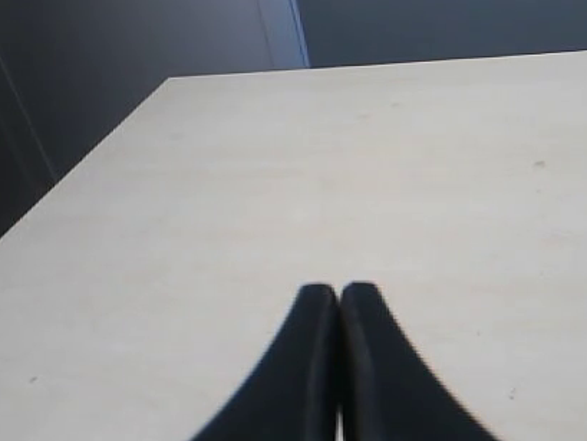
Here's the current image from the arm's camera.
Give me the range from the camera to the spot at (571, 338). [cm]
37.3 centimetres
the depth at the spot at (404, 2) (cm)?
98.1 centimetres
I need to know which of the spot at (307, 16) and the spot at (251, 285) is farther from the camera.
the spot at (307, 16)
Compute the norm of the vector from the spot at (571, 338) to the spot at (251, 285). [cm]
19.5 centimetres
Would you say the spot at (125, 50) sits under 200 centimetres away from the camera?
yep
Depth estimate for the spot at (147, 379), please. [cm]
41.1 centimetres
Need depth of the spot at (88, 329) from the camera. [cm]
45.7 centimetres
Between the spot at (404, 2) and the spot at (147, 379), how far is it (cm)?
73.6 centimetres
